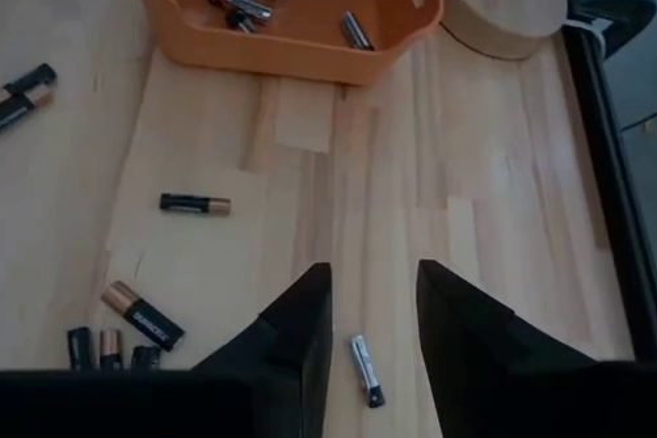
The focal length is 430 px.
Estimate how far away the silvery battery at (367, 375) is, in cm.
25.0
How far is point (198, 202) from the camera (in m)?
0.267
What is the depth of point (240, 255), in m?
0.270
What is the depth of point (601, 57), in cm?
42.4
